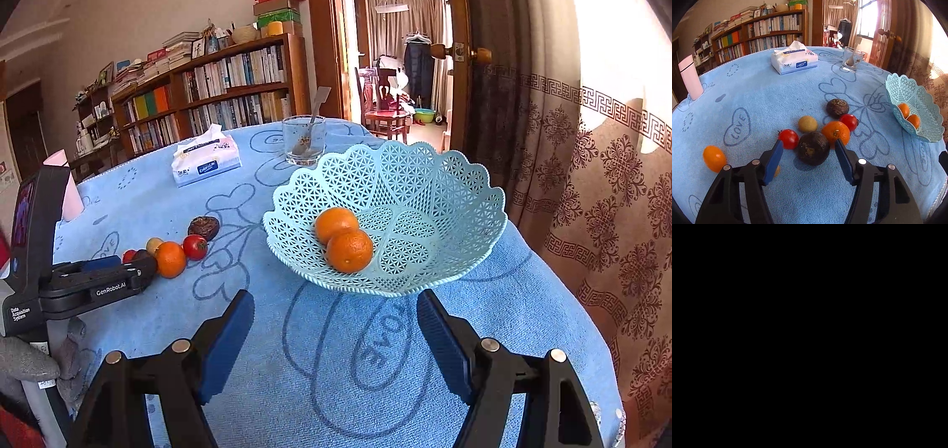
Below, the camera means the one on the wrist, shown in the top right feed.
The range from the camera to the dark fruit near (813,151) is 112 millimetres.
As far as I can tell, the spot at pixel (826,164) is 125 millimetres from the camera.
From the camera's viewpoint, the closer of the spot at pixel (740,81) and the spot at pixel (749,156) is the spot at pixel (749,156).
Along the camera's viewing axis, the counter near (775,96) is 206 millimetres out.
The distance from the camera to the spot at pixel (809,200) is 92 millimetres.
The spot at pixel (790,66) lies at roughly 263 millimetres from the camera.
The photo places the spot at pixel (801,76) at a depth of 260 millimetres.
